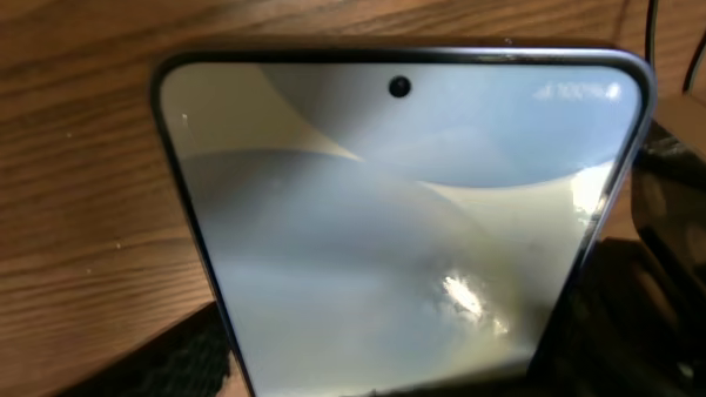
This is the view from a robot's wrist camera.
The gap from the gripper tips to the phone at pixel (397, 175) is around two inches.
